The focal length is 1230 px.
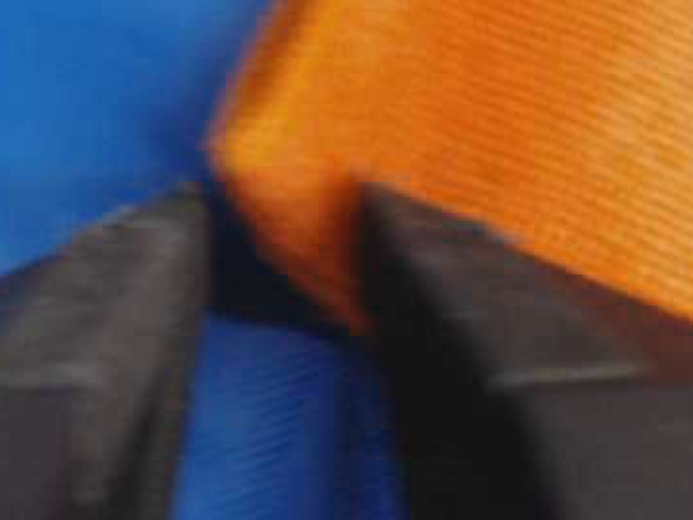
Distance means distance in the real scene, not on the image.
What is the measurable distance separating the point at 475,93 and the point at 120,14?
0.051m

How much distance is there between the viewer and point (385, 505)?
0.495 ft

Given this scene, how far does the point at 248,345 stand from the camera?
0.507ft

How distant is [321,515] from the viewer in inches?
5.93

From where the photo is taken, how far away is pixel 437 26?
175mm

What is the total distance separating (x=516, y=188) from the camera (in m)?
0.172

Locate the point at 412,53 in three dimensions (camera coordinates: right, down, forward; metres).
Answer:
(0.009, -0.029, 0.174)

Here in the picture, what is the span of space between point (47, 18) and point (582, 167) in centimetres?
7.7

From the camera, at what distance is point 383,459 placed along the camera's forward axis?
0.152 meters

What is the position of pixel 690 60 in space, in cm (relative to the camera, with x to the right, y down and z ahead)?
(4.8, -2.8, 17.6)

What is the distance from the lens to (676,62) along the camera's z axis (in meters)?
0.176

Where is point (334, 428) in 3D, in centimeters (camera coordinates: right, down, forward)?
(-0.1, 2.1, 15.3)

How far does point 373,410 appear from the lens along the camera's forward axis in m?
0.154

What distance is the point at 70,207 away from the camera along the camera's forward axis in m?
0.158

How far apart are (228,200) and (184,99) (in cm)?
1.5

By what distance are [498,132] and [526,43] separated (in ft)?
0.045

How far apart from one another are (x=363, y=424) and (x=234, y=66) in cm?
5.1
